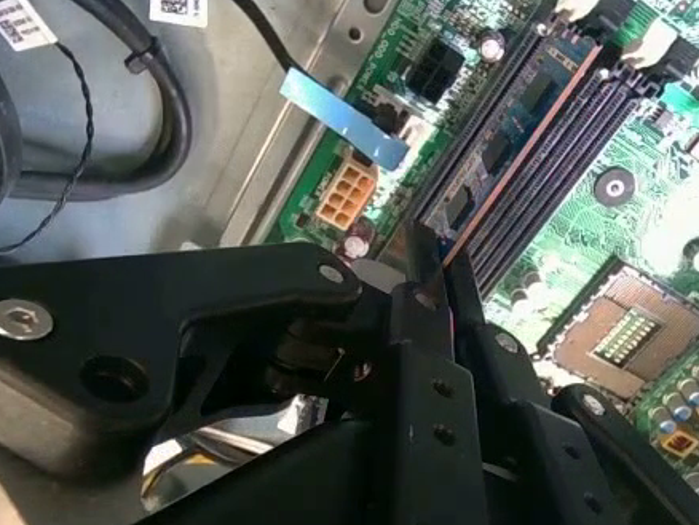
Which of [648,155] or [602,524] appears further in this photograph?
[648,155]

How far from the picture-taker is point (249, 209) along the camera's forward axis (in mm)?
203

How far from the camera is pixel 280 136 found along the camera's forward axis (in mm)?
192

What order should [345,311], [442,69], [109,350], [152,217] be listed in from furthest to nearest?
[152,217] > [442,69] > [345,311] > [109,350]

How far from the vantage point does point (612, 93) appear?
0.160 m

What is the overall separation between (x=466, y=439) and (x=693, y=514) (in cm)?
4.0

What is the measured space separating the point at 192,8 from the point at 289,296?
0.306ft

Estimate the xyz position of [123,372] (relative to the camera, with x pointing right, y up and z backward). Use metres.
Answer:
(-0.026, -0.013, -0.074)

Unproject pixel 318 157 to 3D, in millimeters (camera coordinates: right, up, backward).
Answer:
(-8, 30, -182)

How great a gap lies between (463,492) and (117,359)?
43mm

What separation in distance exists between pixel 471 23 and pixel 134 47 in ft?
0.294

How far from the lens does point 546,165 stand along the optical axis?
6.76 inches

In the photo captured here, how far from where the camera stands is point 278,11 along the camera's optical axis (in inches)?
7.00

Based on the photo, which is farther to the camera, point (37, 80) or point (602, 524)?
point (37, 80)

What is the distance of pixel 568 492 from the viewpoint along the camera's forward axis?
0.077 m

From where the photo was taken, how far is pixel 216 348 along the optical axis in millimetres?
94

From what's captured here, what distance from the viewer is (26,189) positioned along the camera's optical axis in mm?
192

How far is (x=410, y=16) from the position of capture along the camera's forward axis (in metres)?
0.163

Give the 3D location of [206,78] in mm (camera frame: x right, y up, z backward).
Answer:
(-41, 53, -188)

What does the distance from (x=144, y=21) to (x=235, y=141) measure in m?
0.040

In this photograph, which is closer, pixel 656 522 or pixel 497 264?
pixel 656 522

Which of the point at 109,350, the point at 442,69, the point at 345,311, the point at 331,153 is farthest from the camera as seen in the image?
the point at 331,153

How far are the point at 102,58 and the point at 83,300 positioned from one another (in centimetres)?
12.9
